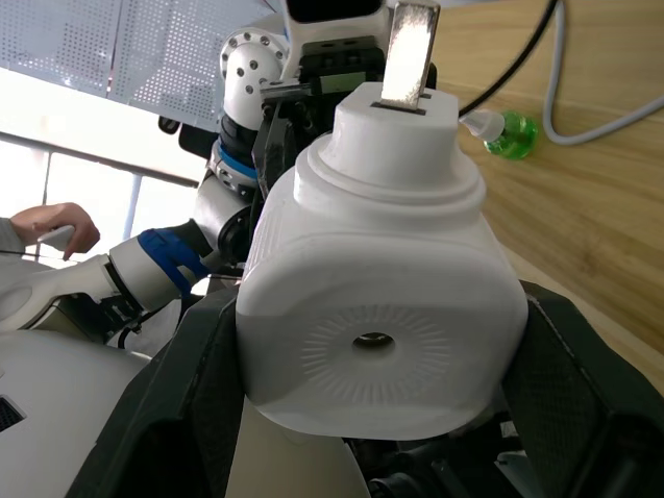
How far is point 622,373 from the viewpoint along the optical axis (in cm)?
6.2

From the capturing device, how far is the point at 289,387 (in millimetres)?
89

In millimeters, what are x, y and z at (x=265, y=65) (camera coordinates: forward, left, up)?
(285, 47, 129)

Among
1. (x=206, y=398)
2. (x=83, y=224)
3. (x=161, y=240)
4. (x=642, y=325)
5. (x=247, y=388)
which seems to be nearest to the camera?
(x=206, y=398)

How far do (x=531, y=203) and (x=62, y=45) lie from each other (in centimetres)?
122.0

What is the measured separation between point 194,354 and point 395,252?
0.123ft

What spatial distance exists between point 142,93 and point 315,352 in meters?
1.304

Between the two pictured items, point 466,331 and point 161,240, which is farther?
point 161,240

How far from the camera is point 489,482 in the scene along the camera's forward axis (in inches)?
14.23

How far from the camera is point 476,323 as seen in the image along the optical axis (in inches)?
3.02

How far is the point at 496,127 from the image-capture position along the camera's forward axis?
38.1cm

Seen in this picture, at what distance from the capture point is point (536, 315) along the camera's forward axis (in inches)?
3.06

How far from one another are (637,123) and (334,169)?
0.339m

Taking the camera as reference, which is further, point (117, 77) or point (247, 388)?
point (117, 77)

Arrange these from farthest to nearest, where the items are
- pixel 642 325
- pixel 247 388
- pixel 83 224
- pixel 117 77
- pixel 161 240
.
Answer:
pixel 117 77 → pixel 83 224 → pixel 161 240 → pixel 642 325 → pixel 247 388

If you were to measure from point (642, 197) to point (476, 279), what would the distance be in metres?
0.307

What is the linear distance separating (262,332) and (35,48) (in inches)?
52.50

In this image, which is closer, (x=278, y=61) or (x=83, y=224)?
(x=278, y=61)

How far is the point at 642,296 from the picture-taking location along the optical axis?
0.941 feet

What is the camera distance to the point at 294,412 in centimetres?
9.5

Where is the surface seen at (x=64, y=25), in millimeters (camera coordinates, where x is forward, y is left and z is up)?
(1033, 687, 574)

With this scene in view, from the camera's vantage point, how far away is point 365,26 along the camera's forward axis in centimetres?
17.9

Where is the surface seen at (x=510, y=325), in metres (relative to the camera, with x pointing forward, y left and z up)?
(0.077, -0.034, -0.015)
